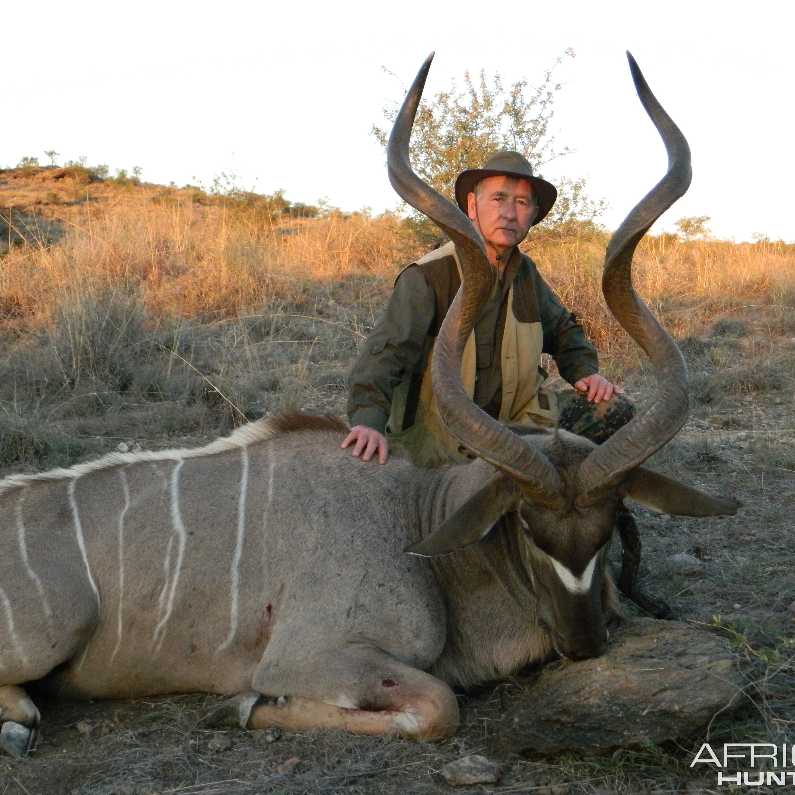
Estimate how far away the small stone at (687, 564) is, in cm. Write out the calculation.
Opposite edges: (667, 563), (703, 563)
Real size ≈ 16.2 cm
Apparent size = 703 - 667 = 36 px
Focal length ≈ 940 px
Distance = focal length × real size / apparent size = 940 × 16.2 / 36 = 423.0 cm
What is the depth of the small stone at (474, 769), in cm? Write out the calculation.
Opposite edges: (440, 772), (502, 767)
Real size ≈ 18.2 cm
Apparent size = √((502 - 440)² + (772 - 767)²) = 62 px
Distance = focal length × real size / apparent size = 940 × 18.2 / 62 = 275.9 cm
